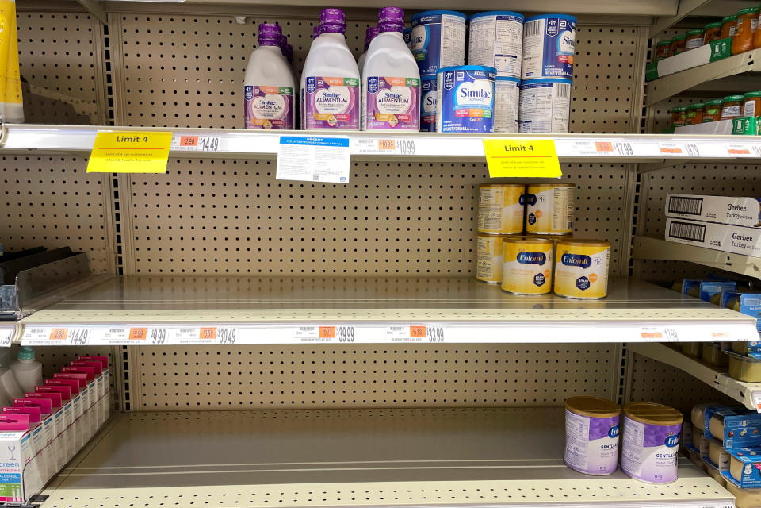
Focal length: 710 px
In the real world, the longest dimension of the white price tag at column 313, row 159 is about 13cm.
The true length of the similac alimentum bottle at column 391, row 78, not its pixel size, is 24cm.
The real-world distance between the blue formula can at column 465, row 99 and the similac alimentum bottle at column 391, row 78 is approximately 15cm.
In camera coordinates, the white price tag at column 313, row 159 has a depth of 130cm.
